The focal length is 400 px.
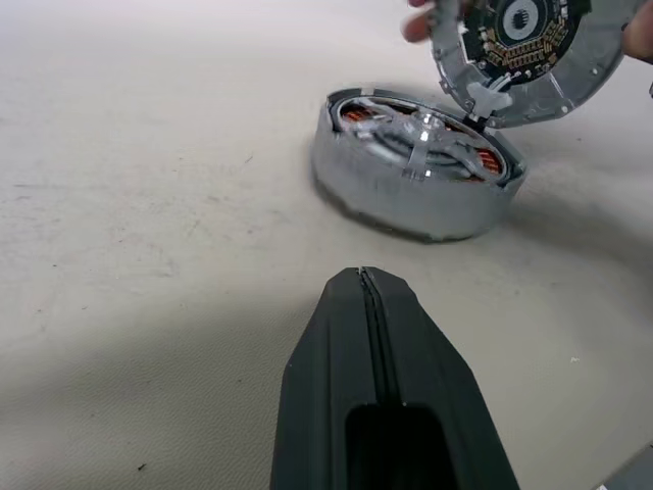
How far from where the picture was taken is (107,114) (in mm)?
192

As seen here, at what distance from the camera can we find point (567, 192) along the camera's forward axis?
221 millimetres

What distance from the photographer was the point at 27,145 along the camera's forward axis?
164 mm

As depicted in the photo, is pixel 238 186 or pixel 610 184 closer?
pixel 238 186

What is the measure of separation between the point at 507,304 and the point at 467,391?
0.091 meters

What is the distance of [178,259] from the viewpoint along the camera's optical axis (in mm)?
130

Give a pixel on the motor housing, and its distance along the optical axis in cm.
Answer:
(408, 195), 14.9 cm

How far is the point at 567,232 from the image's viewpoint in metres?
0.189

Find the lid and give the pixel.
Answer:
[525,50]

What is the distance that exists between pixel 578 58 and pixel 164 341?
181mm

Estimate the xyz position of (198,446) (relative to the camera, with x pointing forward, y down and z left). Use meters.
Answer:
(0.089, 0.045, 0.028)

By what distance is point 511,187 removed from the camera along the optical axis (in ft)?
0.542

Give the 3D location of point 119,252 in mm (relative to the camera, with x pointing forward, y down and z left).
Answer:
(129, 2, 66)

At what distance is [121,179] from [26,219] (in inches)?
1.44

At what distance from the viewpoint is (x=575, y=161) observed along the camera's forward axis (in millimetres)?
254

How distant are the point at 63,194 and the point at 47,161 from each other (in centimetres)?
2.5

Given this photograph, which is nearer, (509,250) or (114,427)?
(114,427)

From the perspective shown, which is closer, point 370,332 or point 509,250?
point 370,332

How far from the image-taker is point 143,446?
0.087 metres
